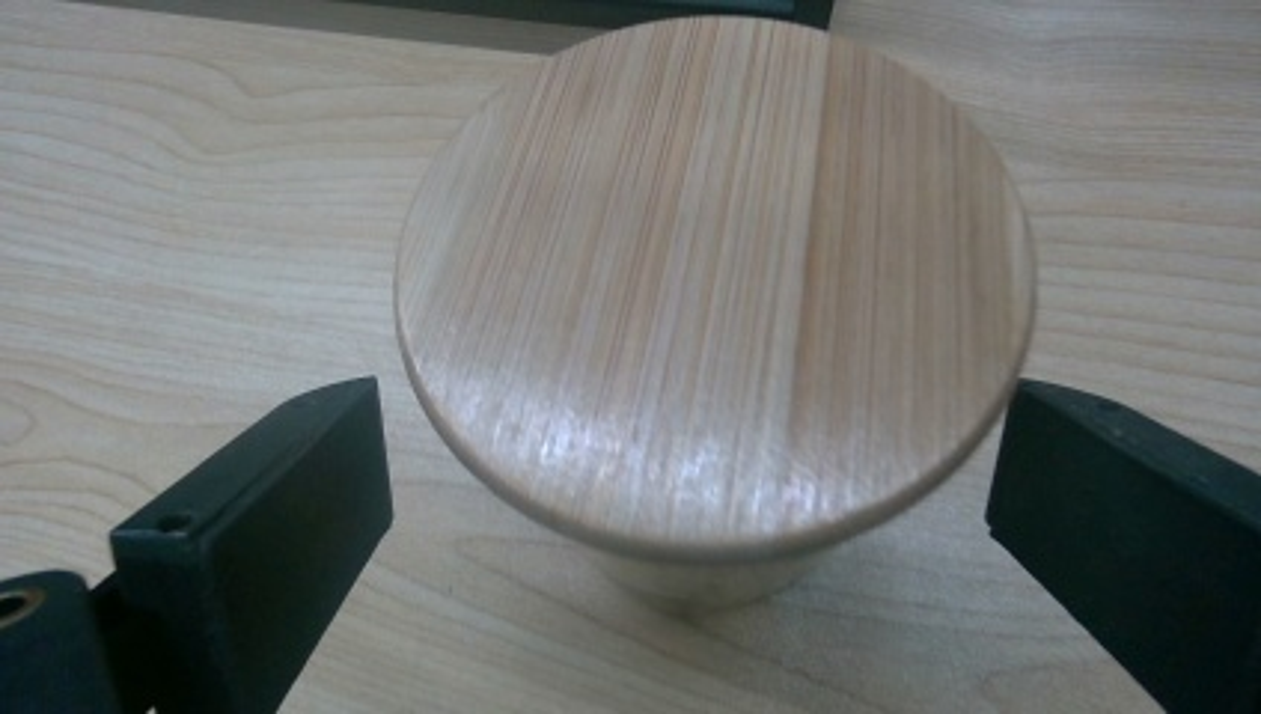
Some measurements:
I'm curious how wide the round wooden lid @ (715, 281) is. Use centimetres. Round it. Something like 6cm.
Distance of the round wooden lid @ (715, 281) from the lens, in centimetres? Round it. Estimated at 7cm.
